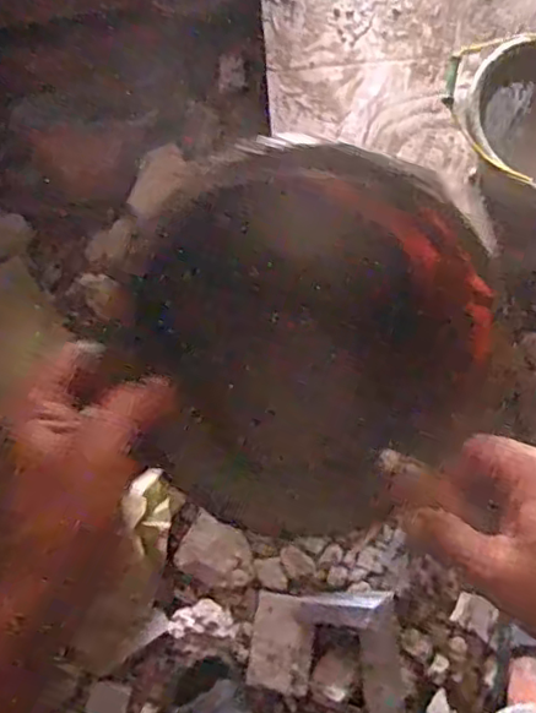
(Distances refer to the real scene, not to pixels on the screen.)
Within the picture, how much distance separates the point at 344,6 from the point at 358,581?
3.467ft

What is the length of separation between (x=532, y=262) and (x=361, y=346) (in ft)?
2.870

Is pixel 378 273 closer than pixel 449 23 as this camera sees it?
Yes

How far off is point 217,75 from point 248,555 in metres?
0.942

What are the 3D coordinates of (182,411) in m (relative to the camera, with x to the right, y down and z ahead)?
(-0.051, 0.031, 0.457)

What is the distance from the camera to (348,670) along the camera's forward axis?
129.8cm

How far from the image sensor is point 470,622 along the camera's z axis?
124.5cm

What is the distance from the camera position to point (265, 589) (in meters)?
1.328

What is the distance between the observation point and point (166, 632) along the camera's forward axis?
51.78 inches

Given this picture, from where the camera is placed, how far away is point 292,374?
18.84 inches

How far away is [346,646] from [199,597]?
263mm

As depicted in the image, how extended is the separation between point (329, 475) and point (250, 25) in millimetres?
1274

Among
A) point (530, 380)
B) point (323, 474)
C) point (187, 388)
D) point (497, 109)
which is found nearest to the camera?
point (187, 388)

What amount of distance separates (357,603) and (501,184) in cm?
76.2

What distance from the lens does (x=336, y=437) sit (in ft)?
1.627

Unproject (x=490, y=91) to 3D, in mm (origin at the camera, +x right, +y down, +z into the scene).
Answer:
(351, -419, 1090)

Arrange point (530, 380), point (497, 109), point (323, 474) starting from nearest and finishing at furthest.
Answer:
1. point (323, 474)
2. point (497, 109)
3. point (530, 380)

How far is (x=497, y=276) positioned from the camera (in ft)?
4.101

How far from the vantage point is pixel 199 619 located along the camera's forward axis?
4.261ft

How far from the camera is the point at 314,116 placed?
128.8 cm

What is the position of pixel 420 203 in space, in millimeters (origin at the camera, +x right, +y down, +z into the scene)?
(95, -96, 443)

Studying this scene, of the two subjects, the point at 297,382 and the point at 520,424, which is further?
the point at 520,424

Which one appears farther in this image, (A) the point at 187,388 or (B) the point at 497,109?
(B) the point at 497,109
